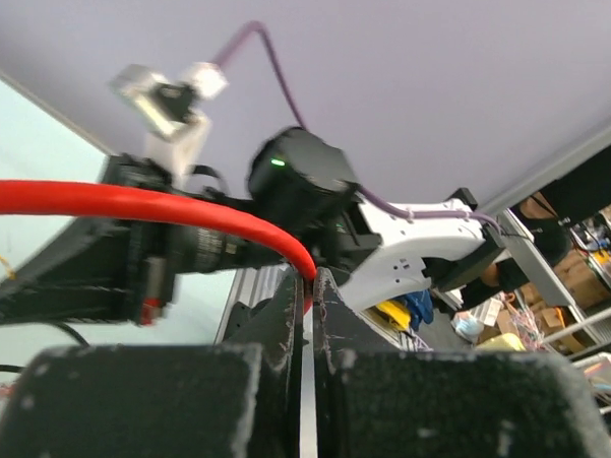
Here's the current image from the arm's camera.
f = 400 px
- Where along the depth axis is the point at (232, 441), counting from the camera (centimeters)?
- 3.1 cm.
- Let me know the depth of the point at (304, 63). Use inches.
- 26.0 in.
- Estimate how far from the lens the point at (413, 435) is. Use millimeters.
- 30 mm.
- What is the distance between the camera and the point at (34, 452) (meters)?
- 0.030 m.
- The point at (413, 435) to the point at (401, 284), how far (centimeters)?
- 50.6 cm.
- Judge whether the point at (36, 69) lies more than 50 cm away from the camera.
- Yes.
